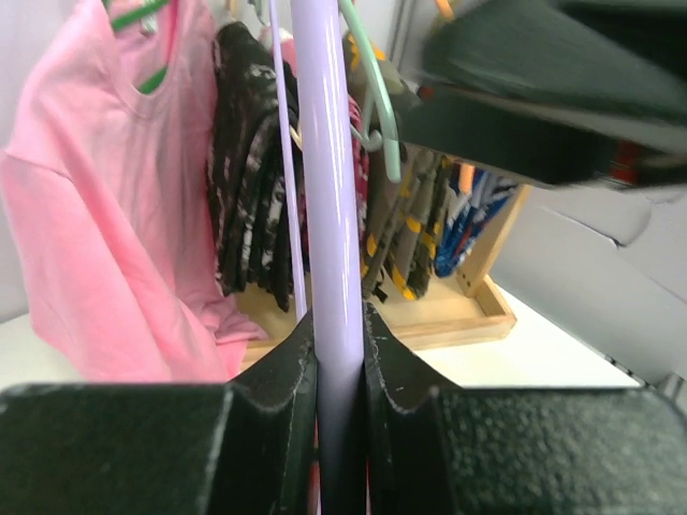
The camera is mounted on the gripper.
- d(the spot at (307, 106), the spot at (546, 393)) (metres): 0.080
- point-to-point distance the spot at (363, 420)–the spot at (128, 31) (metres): 0.396
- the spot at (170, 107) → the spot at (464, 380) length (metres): 0.548
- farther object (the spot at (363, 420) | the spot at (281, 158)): spot at (281, 158)
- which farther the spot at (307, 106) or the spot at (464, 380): spot at (464, 380)
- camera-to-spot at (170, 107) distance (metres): 0.458
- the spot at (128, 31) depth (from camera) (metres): 0.355
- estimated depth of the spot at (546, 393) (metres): 0.033
